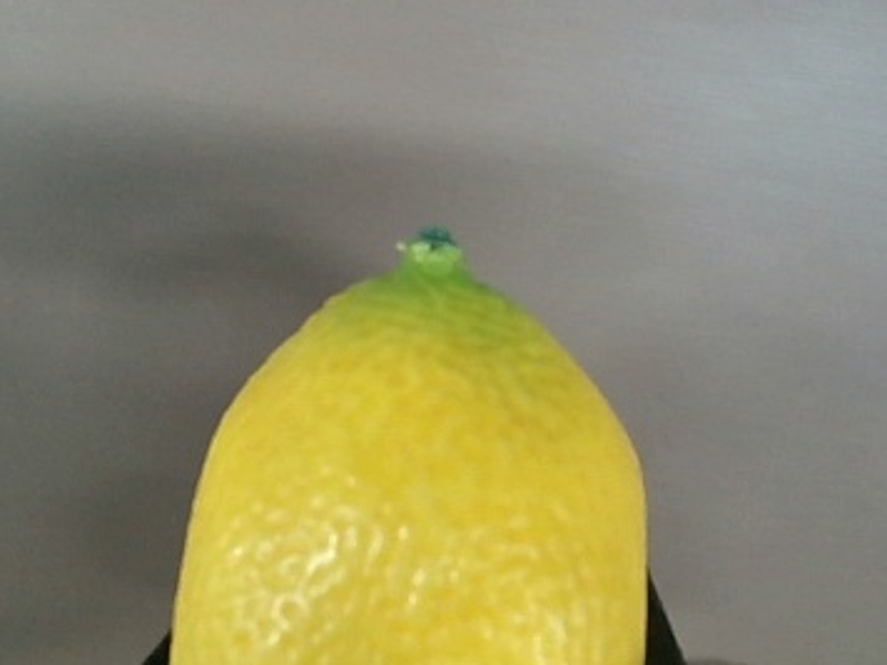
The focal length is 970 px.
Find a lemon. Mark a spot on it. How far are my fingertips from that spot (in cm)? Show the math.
Where the fingertips would meet: at (430, 601), depth ~ 16.4 cm
Lemon: at (407, 663), depth ~ 9.6 cm
Forward = object depth - fingertip depth = 9.6 - 16.4 = -6.8 cm
Right of the fingertips ~ 0.2 cm
Down from the fingertips ~ -1.9 cm
Straight-line distance = sqrt(forward**2 + right**2 + down**2) = sqrt((-6.8)**2 + 0.2**2 + (-1.9)**2) = 7.1 cm
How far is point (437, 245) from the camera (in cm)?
13.7
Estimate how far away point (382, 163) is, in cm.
22.0
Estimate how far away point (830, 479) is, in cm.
22.4
